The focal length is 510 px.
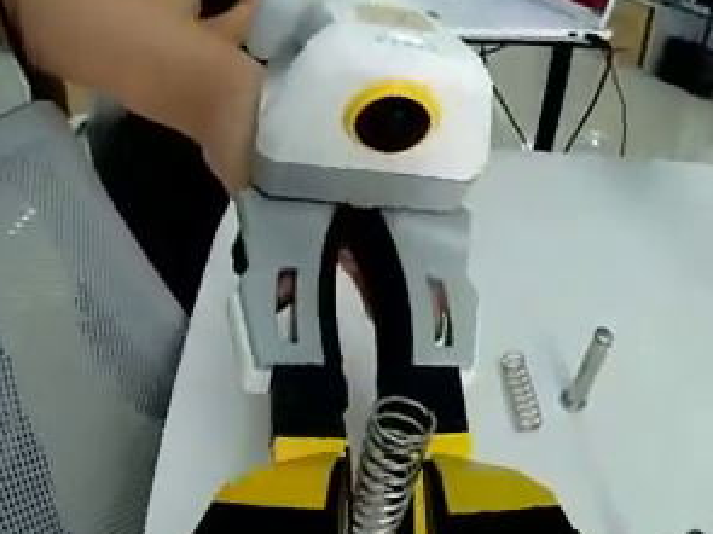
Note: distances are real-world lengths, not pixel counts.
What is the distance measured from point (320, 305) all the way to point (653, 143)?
3159 millimetres

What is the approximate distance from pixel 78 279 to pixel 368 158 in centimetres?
19.3

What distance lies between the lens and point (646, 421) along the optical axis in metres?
0.277

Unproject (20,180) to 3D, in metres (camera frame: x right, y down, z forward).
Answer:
(-0.175, -0.044, 0.223)

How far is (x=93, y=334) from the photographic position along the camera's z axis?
258mm

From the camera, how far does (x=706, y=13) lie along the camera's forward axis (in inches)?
137.82

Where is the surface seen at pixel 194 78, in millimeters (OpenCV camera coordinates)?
(-76, -88, 221)

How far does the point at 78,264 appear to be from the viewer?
10.12 inches

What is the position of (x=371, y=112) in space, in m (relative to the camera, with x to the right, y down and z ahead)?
(0.004, -0.043, 0.139)

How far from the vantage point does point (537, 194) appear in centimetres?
53.1

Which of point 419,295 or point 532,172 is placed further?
point 532,172

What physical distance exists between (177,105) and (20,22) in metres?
0.114

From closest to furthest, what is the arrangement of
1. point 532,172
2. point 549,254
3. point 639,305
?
point 639,305 < point 549,254 < point 532,172

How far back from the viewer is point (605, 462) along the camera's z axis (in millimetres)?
253

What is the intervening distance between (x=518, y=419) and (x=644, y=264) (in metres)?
0.243

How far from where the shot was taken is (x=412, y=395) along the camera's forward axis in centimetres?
15.5

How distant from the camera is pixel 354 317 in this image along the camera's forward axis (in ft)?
1.171

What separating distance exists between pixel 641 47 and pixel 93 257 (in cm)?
505.0

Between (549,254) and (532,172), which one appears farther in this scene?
(532,172)

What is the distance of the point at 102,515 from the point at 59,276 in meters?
0.128

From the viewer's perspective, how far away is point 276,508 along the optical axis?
0.091 m

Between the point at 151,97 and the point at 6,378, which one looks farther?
the point at 151,97

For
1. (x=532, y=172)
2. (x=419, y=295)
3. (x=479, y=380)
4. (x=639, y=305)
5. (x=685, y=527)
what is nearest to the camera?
(x=419, y=295)
